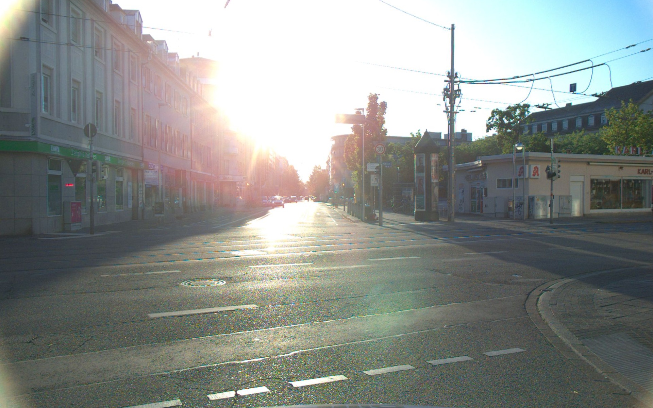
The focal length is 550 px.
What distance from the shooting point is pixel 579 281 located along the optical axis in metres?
9.90

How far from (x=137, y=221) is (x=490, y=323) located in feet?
104

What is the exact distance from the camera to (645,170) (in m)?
40.0

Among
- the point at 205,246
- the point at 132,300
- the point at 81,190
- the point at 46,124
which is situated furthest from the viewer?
the point at 81,190

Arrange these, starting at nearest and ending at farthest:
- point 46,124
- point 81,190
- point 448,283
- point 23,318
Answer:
point 23,318, point 448,283, point 46,124, point 81,190

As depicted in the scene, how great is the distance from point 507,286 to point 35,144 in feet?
66.3

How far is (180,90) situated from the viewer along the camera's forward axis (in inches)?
1924

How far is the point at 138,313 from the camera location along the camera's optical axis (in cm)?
719

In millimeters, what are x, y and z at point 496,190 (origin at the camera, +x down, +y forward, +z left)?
(-660, 37713, -11291)

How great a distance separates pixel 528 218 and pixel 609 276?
21.0 meters

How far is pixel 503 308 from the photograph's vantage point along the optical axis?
25.0 ft

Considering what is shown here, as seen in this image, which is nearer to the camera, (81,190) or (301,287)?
(301,287)

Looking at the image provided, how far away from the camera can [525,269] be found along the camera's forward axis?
449 inches

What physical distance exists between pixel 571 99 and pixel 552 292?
60.7 feet

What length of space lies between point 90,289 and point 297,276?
3589 millimetres

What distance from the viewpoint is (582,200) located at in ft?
123

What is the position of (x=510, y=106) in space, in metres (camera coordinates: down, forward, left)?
(-8.88, 54.58, -17.78)

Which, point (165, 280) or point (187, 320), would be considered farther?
point (165, 280)

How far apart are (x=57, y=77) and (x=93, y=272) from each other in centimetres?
1762

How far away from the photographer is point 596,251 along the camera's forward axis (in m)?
14.9

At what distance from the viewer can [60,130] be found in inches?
1000

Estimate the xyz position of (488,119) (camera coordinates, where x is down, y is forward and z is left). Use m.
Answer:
(-7.91, 56.09, -15.97)

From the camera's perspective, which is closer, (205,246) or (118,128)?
(205,246)
